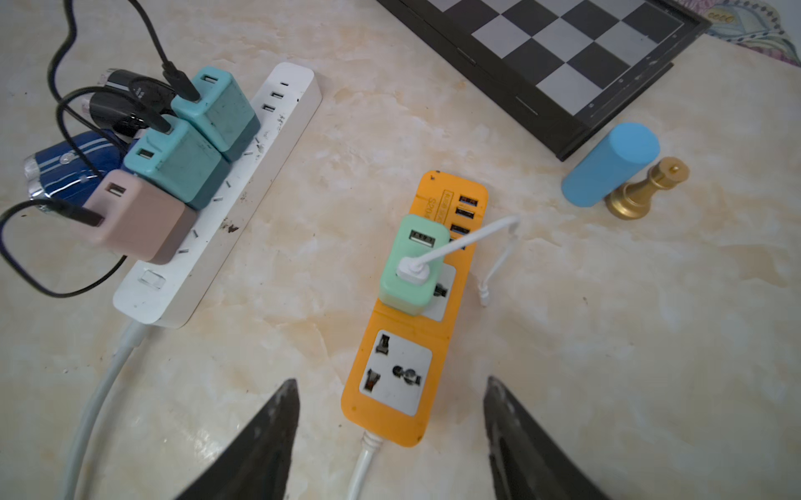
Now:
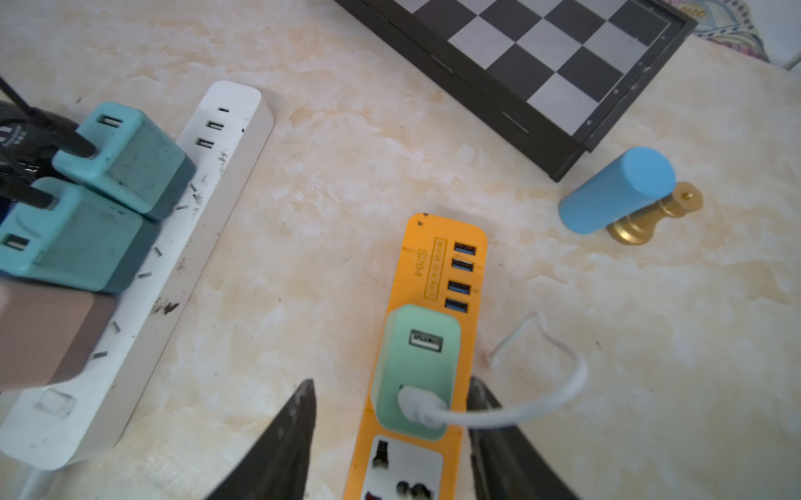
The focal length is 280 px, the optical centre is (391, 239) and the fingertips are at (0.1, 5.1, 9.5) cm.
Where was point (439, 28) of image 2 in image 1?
[465, 24]
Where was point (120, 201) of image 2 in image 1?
[209, 138]
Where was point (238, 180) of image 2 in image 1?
[289, 141]
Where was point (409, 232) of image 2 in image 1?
[422, 184]
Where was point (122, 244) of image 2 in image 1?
[206, 171]
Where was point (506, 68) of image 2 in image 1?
[520, 58]
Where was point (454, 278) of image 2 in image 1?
[456, 222]
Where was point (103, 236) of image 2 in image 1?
[196, 161]
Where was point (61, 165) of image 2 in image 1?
[176, 106]
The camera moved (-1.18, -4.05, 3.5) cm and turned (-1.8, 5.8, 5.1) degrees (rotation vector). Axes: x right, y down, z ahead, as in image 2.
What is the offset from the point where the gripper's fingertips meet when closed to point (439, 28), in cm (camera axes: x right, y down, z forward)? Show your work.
Same point in image 1: (465, 24)
Lens distortion: small, but non-square pixels can throw off triangulation
Estimated depth: about 21.3 cm
Right of the camera: about 3.7 cm
Down from the camera: about -15.0 cm
From the fingertips = (right, down, depth) - fingertips = (3.7, -15.0, 21.3) - (0.1, 5.1, 9.5) = (3.6, -20.1, 11.8) cm
Would the fingertips close on that exact spot? no
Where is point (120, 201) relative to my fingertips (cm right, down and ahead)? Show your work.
Same point in image 1: (209, 138)
Lens distortion: small, but non-square pixels can throw off triangulation
Estimated depth: about 14.4 cm
Right of the camera: about -13.9 cm
Down from the camera: about -1.8 cm
From the fingertips = (right, down, depth) - fingertips = (-13.9, -1.8, 14.4) - (0.1, 5.1, 9.5) = (-14.0, -6.9, 4.9) cm
Would the fingertips close on that exact spot? no
